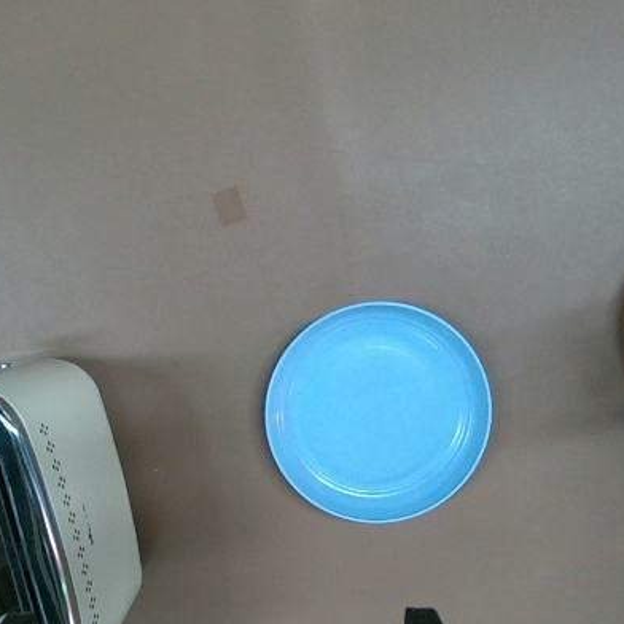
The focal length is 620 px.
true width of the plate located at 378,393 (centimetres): 19.9
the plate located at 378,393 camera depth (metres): 0.553
